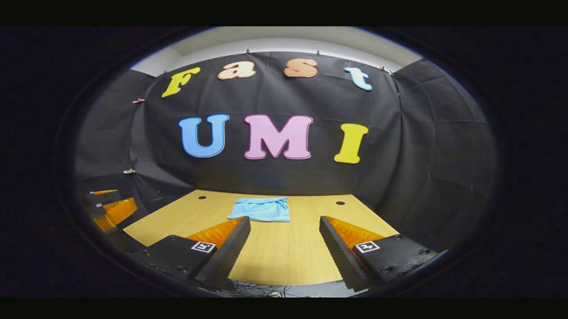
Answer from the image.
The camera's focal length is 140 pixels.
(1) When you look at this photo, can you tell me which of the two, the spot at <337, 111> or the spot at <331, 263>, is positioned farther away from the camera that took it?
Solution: The spot at <337, 111>
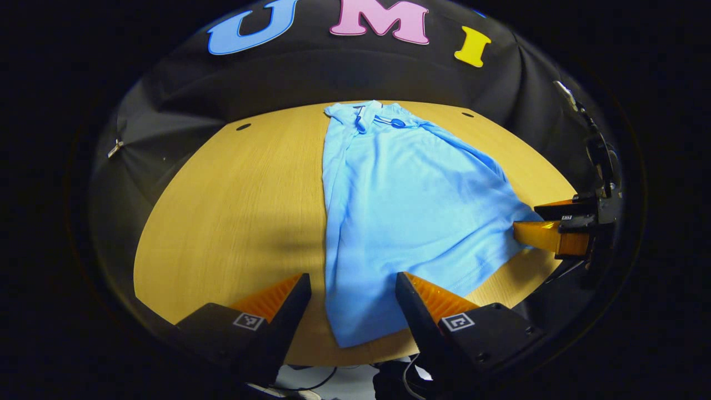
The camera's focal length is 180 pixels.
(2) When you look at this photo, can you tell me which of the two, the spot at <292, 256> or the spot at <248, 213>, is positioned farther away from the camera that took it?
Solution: The spot at <248, 213>
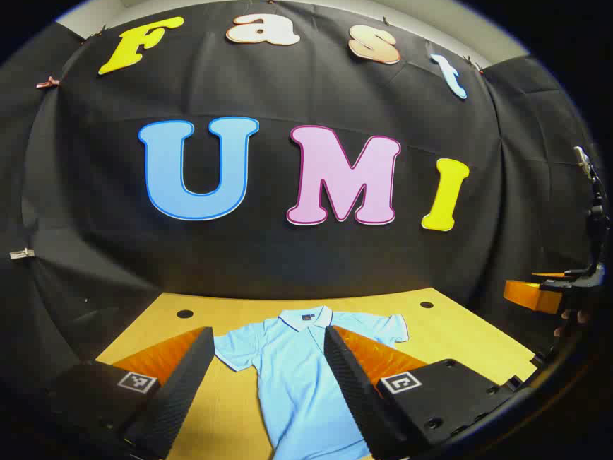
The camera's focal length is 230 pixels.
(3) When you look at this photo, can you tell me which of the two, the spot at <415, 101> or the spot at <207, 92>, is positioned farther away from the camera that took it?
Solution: The spot at <415, 101>
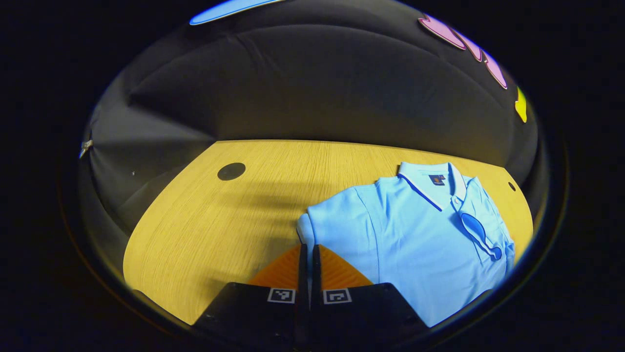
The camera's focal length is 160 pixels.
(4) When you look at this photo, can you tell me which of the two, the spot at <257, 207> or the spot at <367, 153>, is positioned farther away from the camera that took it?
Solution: The spot at <367, 153>
